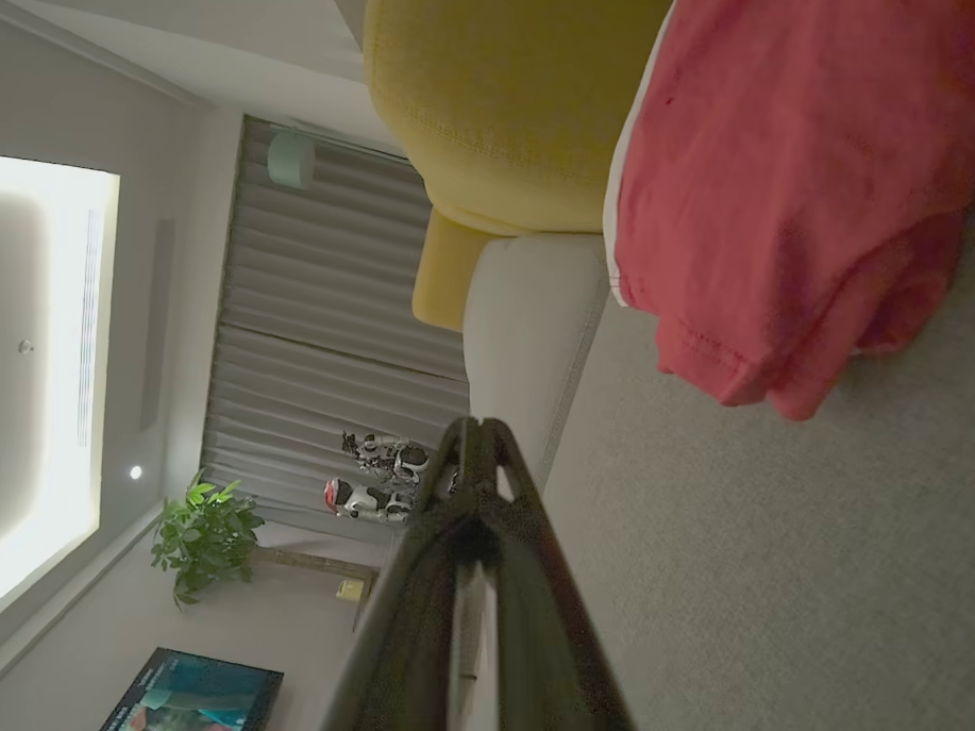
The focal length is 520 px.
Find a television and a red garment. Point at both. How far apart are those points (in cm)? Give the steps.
Television: pixel (191, 692), depth ≈ 268.5 cm
Red garment: pixel (849, 80), depth ≈ 13.6 cm
Difference across the image ≈ 228.1 cm
Depth difference = 268.5 − 13.6 = 254.9 cm
Straight-line distance = √(difference across the image² + depth difference²) = √(228.1² + 254.9²) = 342.1 cm
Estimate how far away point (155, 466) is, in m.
4.001
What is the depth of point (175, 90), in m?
2.998
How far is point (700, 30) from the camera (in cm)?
18.1
